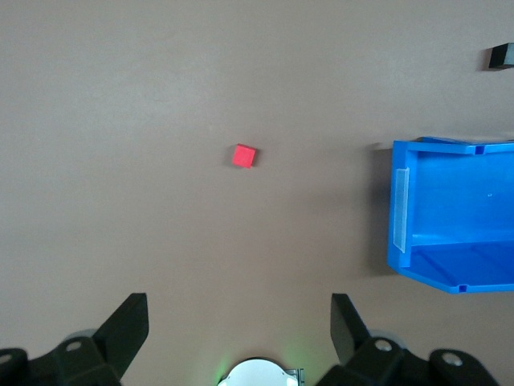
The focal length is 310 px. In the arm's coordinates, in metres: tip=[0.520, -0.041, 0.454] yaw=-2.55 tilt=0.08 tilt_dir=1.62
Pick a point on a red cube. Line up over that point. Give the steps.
Red cube: at (245, 153)
Where the gripper would land: (263, 192)
Error right in the image ≈ -0.032 m
Error up in the image ≈ 0.077 m
Image right, in the arm's axes = (cos(yaw), sin(yaw)) = (cos(-2.55), sin(-2.55)) = (-0.830, -0.558)
Image up, in the arm's axes = (-sin(yaw), cos(yaw)) = (0.558, -0.830)
Move = error right × image right + error up × image up = -0.032 × (-0.830, -0.558) + 0.077 × (0.558, -0.830) = (0.070, -0.046) m
New position = tip + move = (0.520, -0.041) + (0.070, -0.046) = (0.590, -0.087) m
Distance to move = √(0.070² + (-0.046)²) = 0.084 m
Lined up before the move (within 0.02 m)? 0.084 ≥ 0.02, so no
